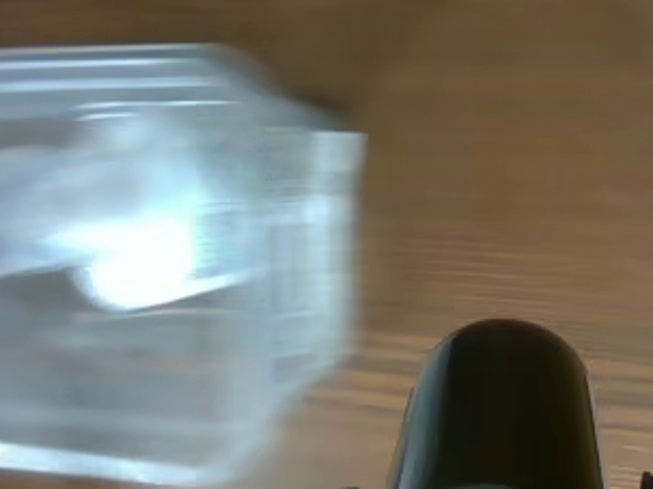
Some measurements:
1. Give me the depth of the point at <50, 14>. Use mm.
359 millimeters
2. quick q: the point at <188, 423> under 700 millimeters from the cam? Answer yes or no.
yes
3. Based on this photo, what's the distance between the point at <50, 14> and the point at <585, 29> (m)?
0.247 meters
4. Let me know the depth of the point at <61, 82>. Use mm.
361 millimeters
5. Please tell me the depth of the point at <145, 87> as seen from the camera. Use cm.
34.1 centimeters
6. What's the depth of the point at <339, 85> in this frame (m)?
0.301 meters
